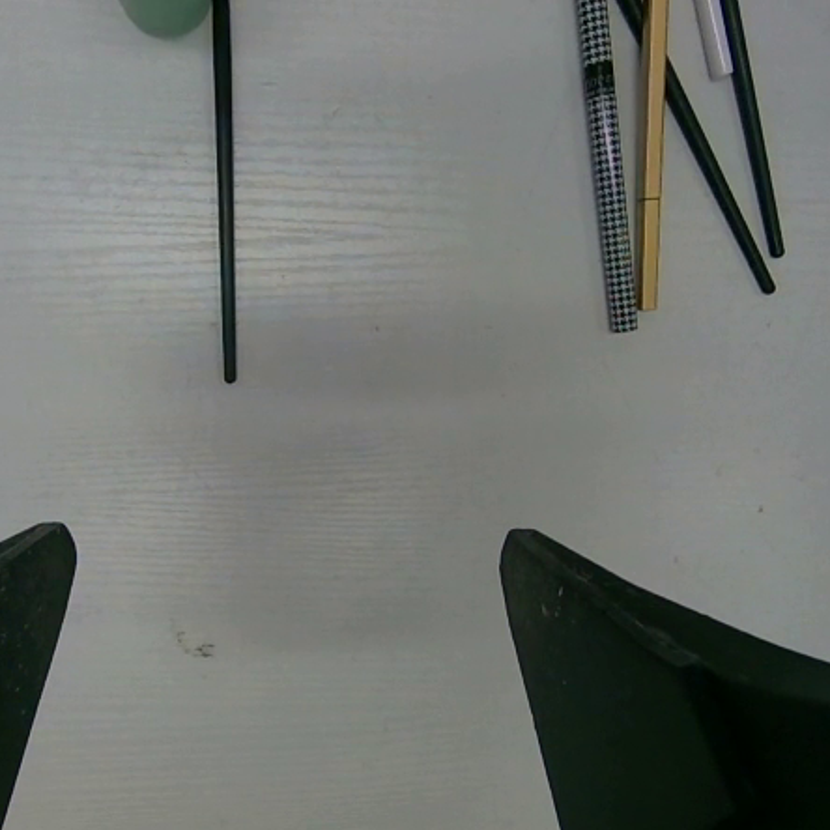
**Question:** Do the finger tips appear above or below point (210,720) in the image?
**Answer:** In the image, the finger tips are above point (210,720).

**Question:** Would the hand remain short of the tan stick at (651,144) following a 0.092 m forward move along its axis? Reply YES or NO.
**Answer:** YES.

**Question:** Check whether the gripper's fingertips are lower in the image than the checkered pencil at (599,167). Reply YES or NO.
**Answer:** YES.

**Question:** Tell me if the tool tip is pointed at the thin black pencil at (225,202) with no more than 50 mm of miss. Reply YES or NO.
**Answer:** YES.

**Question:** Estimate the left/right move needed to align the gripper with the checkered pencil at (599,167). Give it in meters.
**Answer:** Seen from the wrist camera, the checkered pencil at (599,167) is offset from the fingertips by 0.106 m right.

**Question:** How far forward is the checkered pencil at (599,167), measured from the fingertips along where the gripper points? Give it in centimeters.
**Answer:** Along the gripper's pointing direction, the checkered pencil at (599,167) lies ahead of the fingertips by 16.4 cm.

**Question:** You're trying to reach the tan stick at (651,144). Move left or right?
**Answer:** Relative to the end effector, the tan stick at (651,144) falls on the right.

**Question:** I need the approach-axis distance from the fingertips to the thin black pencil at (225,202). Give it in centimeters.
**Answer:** The fingertips would draw level with the thin black pencil at (225,202) after a forward move of 15.1 cm.

